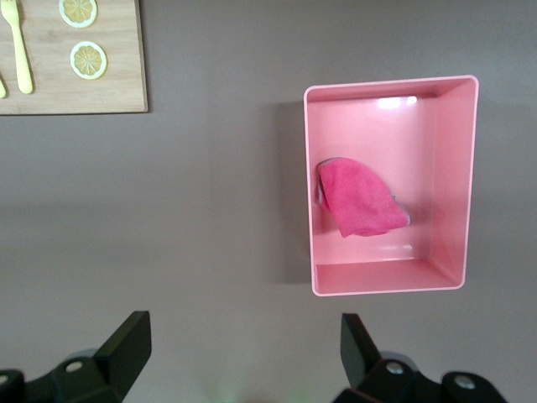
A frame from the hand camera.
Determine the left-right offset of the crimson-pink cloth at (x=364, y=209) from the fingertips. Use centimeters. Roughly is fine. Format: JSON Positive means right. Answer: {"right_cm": 17}
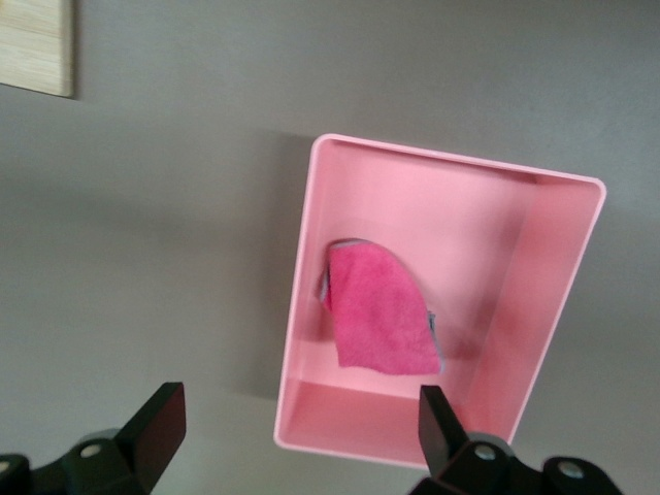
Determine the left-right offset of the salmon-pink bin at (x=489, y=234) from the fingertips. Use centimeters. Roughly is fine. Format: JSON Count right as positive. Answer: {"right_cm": 19}
